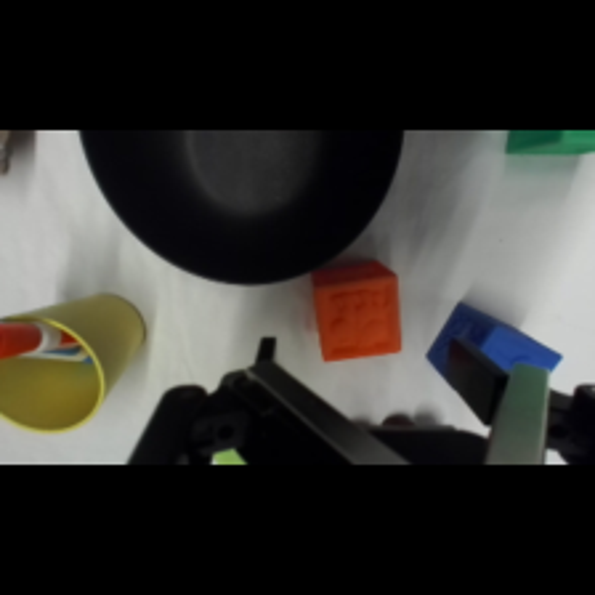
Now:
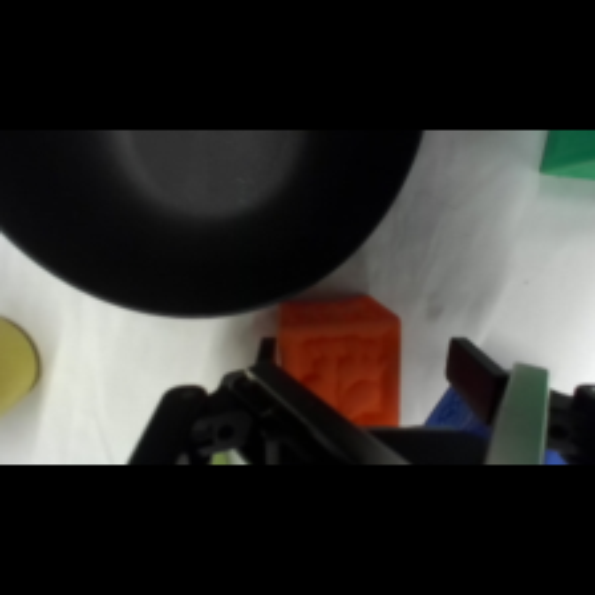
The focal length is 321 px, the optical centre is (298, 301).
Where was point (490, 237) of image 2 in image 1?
[468, 208]
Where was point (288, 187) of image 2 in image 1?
[311, 184]
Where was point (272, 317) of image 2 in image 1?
[306, 281]
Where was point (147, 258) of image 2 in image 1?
[219, 247]
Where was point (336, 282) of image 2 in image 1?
[352, 253]
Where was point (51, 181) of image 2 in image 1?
[154, 200]
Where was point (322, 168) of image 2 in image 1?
[336, 168]
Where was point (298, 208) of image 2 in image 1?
[320, 200]
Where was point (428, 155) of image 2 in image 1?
[416, 149]
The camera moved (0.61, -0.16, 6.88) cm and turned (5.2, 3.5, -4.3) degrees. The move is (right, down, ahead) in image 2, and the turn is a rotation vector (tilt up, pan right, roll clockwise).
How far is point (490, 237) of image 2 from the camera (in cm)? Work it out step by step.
Match in image 1: (468, 208)
Lens distortion: small
Without the rotation = (468, 208) rotated by (-5.2, -3.5, 4.3) degrees = (446, 253)
Disparity in x = 446 - 490 = -44 px
Pixels from centre = 446 - 298 = 148 px
Depth = (focal length · move right - pixels from centre · move ahead) / disparity = (321 · 0.61 - 148 · 6.88) / (-44) = (195.81 - 1018.24) / (-44) = -822.43 / (-44) = 18.7 cm
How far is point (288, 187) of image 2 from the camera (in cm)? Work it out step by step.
Match in image 1: (311, 184)
Lens distortion: small
Without the rotation = (311, 184) rotated by (-5.2, -3.5, 4.3) degrees = (299, 217)
Disparity in y = 217 - 187 = 30 px
Pixels from centre = 217 - 301 = -84 px
Depth = (focal length · move down - pixels from centre · move ahead) / disparity = (321 · (-0.16) - (-84) · 6.88) / 30 = (-51.36 - (-577.92)) / 30 = 526.56 / 30 = 17.6 cm
